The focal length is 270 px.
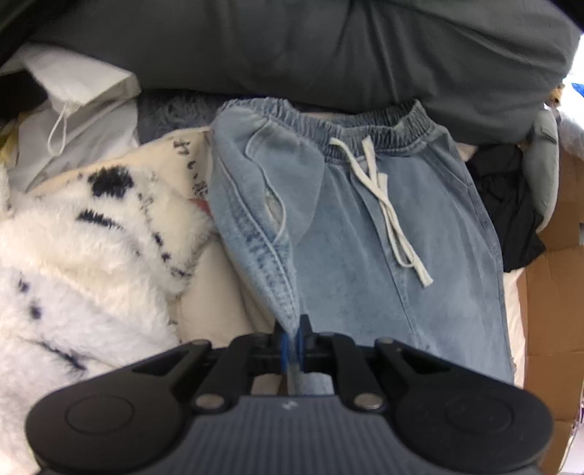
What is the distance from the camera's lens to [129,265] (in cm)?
15.3

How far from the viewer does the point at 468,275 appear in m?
0.36

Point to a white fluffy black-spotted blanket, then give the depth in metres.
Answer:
(73, 256), 0.123 metres

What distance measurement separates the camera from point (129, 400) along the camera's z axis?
5.1 cm

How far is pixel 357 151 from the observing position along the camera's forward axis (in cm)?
30.1

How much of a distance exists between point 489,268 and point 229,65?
0.48 metres

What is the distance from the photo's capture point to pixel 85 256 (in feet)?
0.43

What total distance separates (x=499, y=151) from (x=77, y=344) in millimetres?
596

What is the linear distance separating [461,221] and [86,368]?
1.547ft

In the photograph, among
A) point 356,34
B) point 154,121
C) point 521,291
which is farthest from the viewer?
point 521,291

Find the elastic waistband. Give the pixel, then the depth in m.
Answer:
(329, 124), 0.283 m

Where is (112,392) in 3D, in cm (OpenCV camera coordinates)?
(-5.1, 3.8, 5.2)

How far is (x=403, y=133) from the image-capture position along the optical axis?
0.30 m

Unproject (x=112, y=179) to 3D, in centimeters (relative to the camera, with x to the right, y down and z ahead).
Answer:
(-15.5, -6.2, 18.0)

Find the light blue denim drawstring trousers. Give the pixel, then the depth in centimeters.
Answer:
[383, 234], 29.6 centimeters

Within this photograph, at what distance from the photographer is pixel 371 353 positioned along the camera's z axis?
0.278 ft

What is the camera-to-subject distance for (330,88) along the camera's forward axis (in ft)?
0.92

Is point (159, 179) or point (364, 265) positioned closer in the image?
point (159, 179)

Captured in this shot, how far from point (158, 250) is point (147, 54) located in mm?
204

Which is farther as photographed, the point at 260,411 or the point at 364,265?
the point at 364,265
